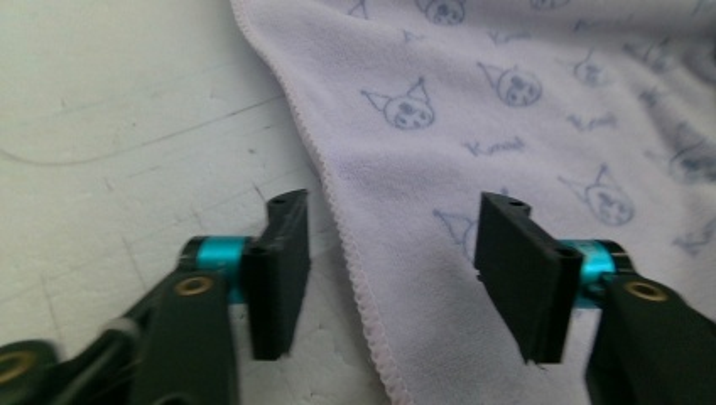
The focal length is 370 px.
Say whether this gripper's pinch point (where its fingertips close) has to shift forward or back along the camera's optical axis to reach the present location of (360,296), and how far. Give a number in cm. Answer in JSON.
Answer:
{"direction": "back", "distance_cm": 2.1}

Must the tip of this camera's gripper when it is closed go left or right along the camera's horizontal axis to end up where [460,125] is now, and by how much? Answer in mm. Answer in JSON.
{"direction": "right", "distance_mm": 29}

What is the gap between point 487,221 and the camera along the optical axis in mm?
90

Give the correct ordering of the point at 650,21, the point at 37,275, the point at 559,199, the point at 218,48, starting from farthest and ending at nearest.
the point at 650,21
the point at 218,48
the point at 559,199
the point at 37,275

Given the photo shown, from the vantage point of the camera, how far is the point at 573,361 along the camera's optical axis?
9.1cm

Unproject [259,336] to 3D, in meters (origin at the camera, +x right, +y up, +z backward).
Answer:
(-0.019, -0.025, -0.069)

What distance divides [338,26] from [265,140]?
5.8 cm

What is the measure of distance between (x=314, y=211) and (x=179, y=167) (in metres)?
0.051

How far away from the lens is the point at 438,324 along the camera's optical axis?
3.51 inches

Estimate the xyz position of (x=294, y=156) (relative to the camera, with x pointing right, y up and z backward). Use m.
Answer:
(-0.022, 0.016, -0.125)

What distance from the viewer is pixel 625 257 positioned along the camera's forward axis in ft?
0.239

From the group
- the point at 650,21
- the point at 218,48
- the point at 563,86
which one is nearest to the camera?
the point at 218,48

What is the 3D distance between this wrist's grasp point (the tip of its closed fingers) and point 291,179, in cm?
3.6

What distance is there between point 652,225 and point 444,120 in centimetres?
8.3

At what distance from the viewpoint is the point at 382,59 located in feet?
0.481

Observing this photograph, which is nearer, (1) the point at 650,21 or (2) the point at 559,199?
(2) the point at 559,199

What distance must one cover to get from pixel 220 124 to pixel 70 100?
0.051m

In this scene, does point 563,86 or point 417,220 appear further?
point 563,86

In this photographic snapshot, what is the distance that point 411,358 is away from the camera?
0.275ft

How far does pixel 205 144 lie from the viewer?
0.125 m

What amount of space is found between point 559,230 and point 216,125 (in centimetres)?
12.0

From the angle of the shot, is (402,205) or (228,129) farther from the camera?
(228,129)

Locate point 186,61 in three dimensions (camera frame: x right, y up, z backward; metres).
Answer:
(-0.068, 0.056, -0.144)

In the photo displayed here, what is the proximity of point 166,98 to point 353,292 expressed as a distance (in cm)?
9.9

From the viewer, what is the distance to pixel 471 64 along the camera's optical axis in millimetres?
163

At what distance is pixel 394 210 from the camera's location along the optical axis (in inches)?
4.05

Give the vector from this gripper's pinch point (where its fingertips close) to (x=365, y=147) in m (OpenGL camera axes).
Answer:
(-0.007, 0.025, -0.001)
